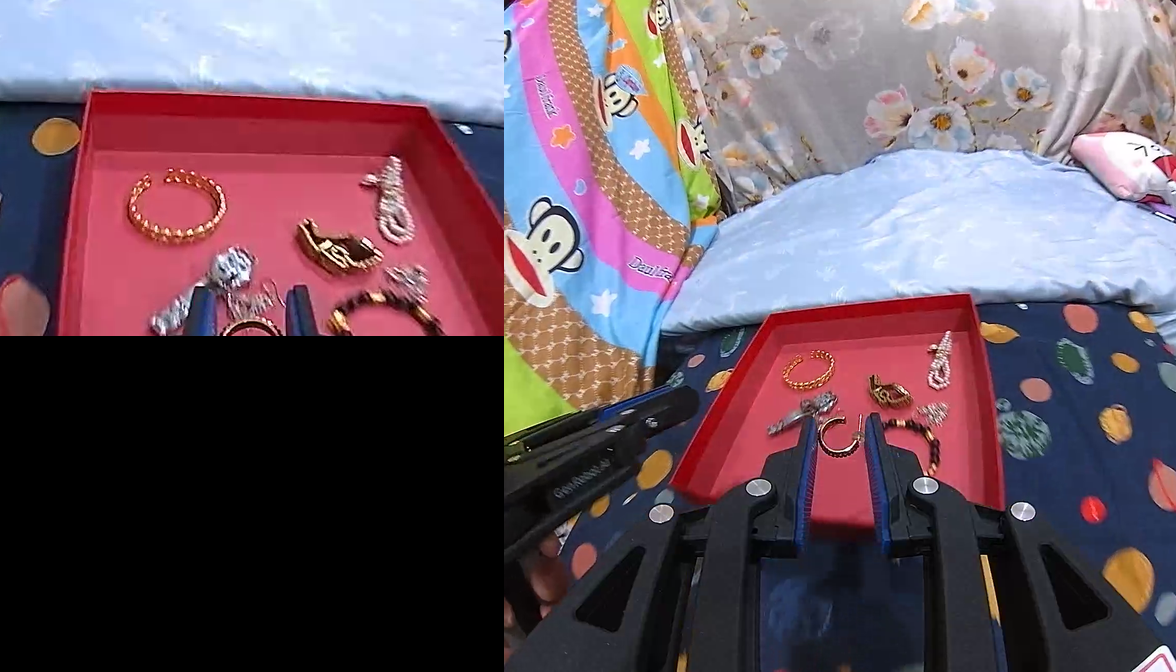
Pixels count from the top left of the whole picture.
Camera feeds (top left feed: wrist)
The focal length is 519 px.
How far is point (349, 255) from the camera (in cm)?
29.8
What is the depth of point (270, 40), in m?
0.43
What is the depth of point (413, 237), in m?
0.33
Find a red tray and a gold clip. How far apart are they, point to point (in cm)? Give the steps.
Red tray: at (488, 226), depth ~ 29.3 cm
Gold clip: at (337, 247), depth ~ 30.0 cm
Gap in the image plane ~ 9.5 cm
Depth gap = 30.0 - 29.3 = 0.7 cm
Distance = sqrt(gap in the image plane**2 + depth gap**2) = sqrt(9.5**2 + 0.7**2) = 9.5 cm
